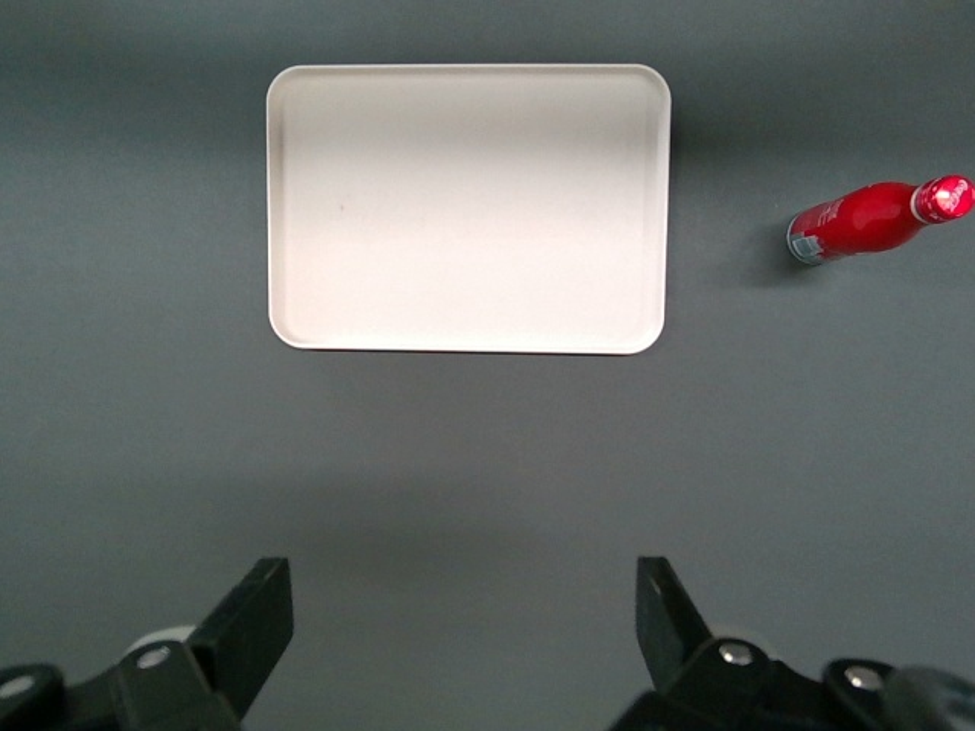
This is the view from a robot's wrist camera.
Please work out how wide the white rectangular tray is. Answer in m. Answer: About 0.265 m.
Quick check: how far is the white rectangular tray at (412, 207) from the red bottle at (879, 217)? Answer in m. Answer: About 0.384 m.
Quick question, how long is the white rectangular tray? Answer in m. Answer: About 0.378 m.
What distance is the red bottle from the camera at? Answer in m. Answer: About 0.417 m.
